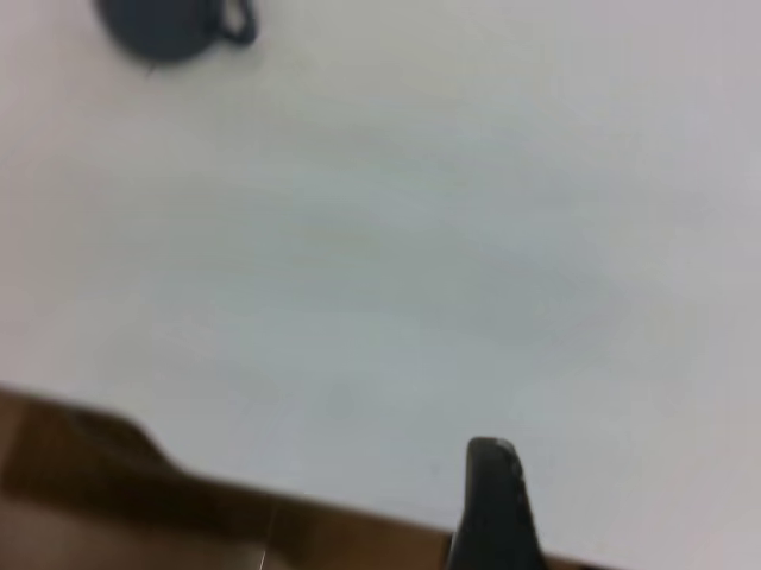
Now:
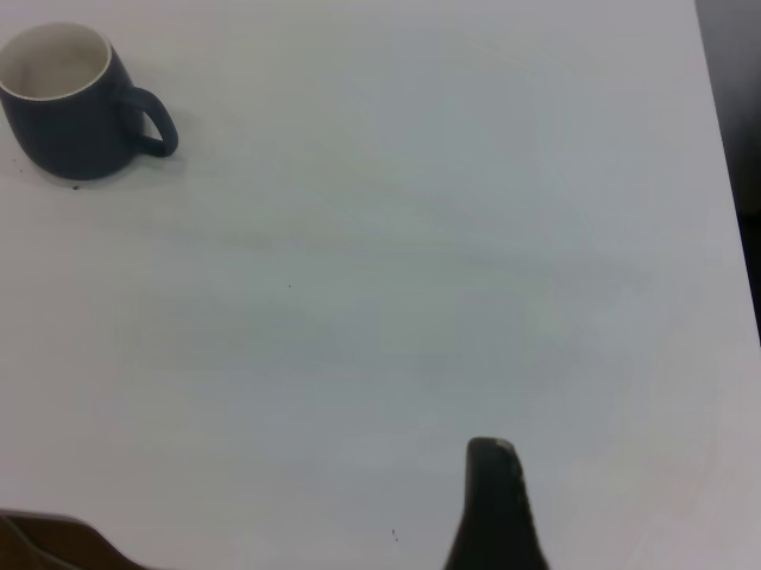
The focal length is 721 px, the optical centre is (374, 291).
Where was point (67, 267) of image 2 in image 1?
[135, 153]
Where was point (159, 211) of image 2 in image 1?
[232, 104]
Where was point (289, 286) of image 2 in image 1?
[356, 198]
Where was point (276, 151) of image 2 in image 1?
[357, 51]
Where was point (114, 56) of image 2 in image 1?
out of view
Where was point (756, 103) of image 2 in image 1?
out of view
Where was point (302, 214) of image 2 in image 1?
[378, 123]
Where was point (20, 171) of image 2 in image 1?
[95, 46]
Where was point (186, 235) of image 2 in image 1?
[256, 132]
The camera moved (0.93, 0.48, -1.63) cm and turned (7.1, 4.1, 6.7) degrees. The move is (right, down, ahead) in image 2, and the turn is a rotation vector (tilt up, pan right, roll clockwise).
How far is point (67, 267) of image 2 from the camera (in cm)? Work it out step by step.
In image 1: (135, 153)
Lens distortion: small
Without the rotation = (135, 153) rotated by (-7.1, -4.1, -6.7) degrees = (70, 273)
Disparity in y = 273 − 267 = 6 px, too small to triangulate
Depth ≈ 52.0 cm
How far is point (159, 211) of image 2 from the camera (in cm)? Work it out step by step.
In image 1: (232, 104)
Lens distortion: small
Without the rotation = (232, 104) rotated by (-7.1, -4.1, -6.7) degrees = (166, 215)
Disparity in x = 166 − 159 = 7 px, too small to triangulate
Depth ≈ 54.5 cm
